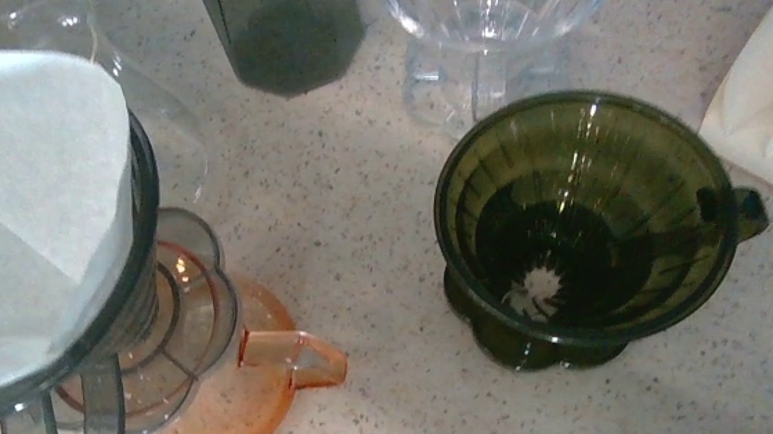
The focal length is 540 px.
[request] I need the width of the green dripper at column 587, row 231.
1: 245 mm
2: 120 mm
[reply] 2
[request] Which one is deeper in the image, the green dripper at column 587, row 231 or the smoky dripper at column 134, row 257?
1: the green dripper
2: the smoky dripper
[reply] 1
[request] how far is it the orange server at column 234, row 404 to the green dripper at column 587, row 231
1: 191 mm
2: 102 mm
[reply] 1
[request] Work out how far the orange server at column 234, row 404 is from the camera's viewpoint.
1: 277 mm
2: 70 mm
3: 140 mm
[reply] 1
